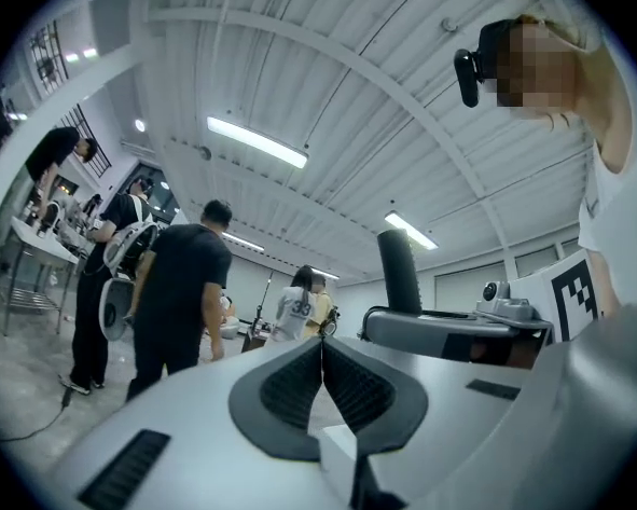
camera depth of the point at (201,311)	0.72 m
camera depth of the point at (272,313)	4.98 m
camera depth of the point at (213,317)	0.70 m
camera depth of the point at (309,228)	3.51 m
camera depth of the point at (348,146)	1.66 m
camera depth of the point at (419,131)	1.26 m
